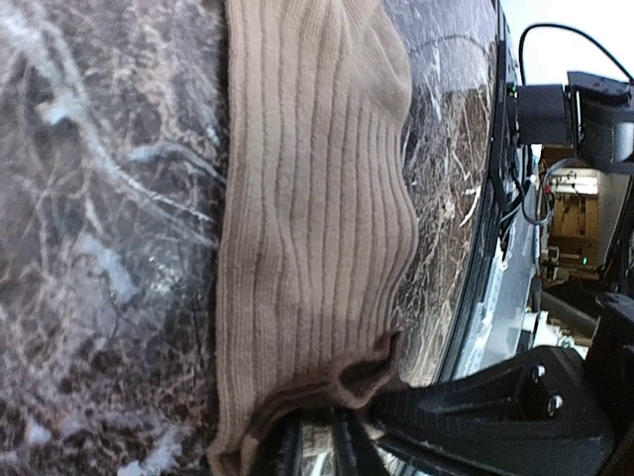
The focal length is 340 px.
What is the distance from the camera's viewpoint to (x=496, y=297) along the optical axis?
0.982ft

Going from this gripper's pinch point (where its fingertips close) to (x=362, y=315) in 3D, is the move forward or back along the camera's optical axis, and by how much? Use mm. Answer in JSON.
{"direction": "forward", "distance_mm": 18}

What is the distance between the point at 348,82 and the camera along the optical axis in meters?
0.100

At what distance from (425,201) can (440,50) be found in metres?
0.093

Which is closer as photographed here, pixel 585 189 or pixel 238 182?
pixel 238 182

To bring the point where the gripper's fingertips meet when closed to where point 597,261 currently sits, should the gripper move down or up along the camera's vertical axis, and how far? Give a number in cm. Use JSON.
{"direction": "down", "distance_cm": 17.2}

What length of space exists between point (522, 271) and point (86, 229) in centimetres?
55.9

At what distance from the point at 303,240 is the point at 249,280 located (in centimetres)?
2.0

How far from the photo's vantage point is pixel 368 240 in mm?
110

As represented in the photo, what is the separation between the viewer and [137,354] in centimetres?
6.1

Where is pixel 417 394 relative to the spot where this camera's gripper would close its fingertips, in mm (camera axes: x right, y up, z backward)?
(37, -1, -17)

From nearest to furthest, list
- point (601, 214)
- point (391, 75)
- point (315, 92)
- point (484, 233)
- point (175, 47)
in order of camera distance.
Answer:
1. point (175, 47)
2. point (315, 92)
3. point (391, 75)
4. point (484, 233)
5. point (601, 214)

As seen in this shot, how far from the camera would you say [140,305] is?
61mm

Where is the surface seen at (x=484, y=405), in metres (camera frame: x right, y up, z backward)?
(0.070, -0.066, -0.111)

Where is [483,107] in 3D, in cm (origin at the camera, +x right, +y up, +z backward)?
(14.2, 10.6, -23.6)

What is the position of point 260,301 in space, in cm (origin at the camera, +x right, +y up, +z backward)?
(-1.2, -1.6, -8.4)

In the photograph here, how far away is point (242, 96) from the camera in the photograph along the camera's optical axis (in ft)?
0.245

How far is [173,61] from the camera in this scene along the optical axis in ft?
0.199

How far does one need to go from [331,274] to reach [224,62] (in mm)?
65

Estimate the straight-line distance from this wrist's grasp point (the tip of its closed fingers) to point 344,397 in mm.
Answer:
11

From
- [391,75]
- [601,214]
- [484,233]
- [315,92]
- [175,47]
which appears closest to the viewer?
[175,47]

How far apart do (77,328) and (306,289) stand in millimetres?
60

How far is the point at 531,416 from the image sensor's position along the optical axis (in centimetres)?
9.8

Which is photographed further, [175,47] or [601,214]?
[601,214]

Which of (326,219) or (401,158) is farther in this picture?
(401,158)

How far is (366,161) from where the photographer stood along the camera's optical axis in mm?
108

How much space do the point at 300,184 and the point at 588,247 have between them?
3.919 metres
